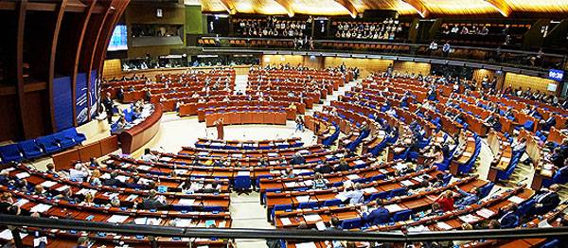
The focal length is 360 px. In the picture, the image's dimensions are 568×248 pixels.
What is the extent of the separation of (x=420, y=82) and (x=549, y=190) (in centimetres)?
2594

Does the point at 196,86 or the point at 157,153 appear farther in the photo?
the point at 196,86

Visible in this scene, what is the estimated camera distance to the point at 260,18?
175 ft

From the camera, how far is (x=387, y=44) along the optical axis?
45156 mm

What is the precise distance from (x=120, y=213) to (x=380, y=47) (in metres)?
40.8

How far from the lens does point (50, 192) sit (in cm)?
1256

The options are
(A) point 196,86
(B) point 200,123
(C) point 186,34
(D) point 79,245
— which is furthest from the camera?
(C) point 186,34

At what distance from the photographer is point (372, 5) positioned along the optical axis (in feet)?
150

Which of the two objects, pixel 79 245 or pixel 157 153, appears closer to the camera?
pixel 79 245

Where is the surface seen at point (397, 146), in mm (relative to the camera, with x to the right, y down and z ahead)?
(6016, 1183, 19188)

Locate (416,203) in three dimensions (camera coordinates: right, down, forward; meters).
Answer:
(4.49, 2.69, 12.27)

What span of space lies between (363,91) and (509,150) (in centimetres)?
1710

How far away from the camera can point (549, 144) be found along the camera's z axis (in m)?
18.9

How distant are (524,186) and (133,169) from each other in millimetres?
15452

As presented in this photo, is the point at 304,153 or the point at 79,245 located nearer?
the point at 79,245

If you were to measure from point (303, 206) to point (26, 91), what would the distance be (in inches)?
568

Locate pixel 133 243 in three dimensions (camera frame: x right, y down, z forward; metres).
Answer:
(-3.82, 3.05, 9.19)

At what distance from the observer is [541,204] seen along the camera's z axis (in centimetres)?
1146

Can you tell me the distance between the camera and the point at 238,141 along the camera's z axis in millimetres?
20875

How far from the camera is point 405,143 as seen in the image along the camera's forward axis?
63.5ft

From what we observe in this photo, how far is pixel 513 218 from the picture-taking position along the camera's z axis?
10.1m

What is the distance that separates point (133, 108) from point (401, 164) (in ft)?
60.1

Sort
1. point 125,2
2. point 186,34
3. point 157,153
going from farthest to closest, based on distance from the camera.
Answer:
point 186,34 > point 125,2 > point 157,153
